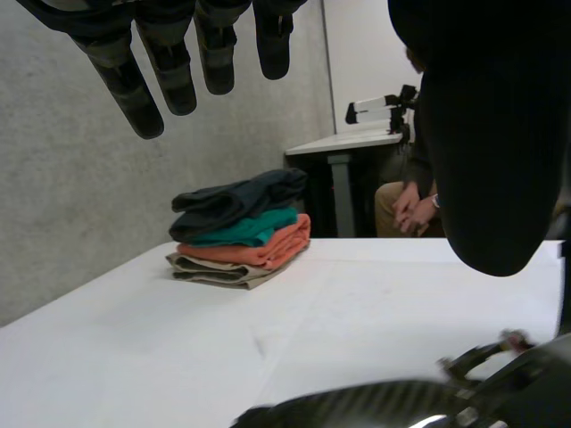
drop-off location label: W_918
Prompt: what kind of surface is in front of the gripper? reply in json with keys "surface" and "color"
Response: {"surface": "table", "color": "white"}

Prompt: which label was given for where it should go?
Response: W_918

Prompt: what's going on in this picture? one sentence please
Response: a robot's dark gripper fingers hang over a white table with a small stack of folded cloth on it, and someone is sitting in the background.

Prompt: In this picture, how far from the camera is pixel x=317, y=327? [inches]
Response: 18.9

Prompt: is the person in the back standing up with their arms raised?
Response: no, they're sitting with their hands together in front of them.

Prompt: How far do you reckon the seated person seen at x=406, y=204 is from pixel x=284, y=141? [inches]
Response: 31.9

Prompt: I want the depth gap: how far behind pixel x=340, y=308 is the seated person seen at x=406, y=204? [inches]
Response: 31.5

